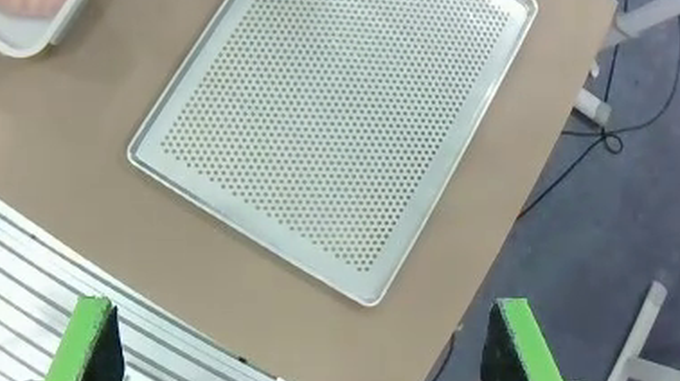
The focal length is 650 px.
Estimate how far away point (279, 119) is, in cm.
68.5
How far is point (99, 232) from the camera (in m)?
0.647
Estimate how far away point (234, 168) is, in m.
0.672
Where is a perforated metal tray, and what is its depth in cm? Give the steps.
Pixel: (337, 81)
Opposite edges: (220, 8), (461, 159)
Size in the image = √((461 − 220)² + (159 − 8)²) = 284 px
Physical size ≈ 31.0 cm
Depth = focal length × physical size / size in the image = 650 × 31.0 / 284 = 71.0 cm
